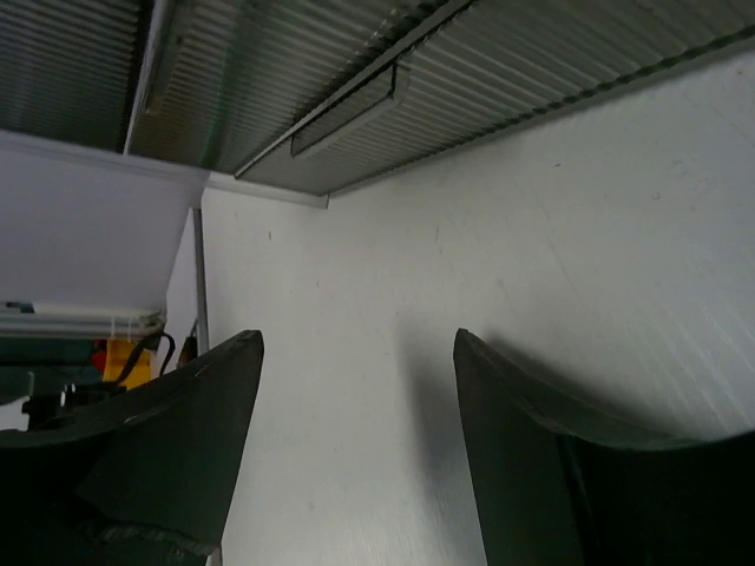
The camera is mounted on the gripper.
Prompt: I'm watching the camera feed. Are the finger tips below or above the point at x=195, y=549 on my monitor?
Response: Above.

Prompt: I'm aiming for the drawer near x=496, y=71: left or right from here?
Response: Right.

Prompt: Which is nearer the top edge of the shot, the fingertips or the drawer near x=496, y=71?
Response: The drawer near x=496, y=71.

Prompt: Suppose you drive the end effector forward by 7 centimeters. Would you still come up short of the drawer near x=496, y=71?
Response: No.

